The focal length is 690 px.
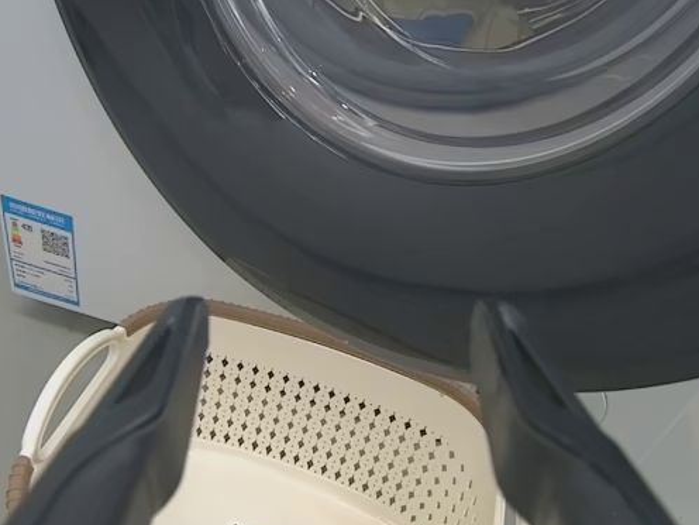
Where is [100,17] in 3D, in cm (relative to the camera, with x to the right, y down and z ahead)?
(-14.6, -14.3, 39.2)

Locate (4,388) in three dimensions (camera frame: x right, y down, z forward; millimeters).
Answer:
(-290, 106, 577)

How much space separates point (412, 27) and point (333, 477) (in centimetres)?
34.6

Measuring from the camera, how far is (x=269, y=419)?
544 mm

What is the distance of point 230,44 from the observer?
0.407m

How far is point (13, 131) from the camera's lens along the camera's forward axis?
497mm

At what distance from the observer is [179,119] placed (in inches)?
16.37

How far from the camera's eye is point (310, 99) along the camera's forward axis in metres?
0.420

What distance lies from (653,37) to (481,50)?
0.096m

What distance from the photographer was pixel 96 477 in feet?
0.256

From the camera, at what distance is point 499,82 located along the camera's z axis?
1.357 ft

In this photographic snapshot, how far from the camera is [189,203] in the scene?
0.413 m

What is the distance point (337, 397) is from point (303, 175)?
18.7cm

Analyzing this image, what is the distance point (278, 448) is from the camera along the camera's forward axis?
556 mm

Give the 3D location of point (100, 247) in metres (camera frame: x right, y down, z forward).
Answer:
(-0.202, -0.011, 0.556)
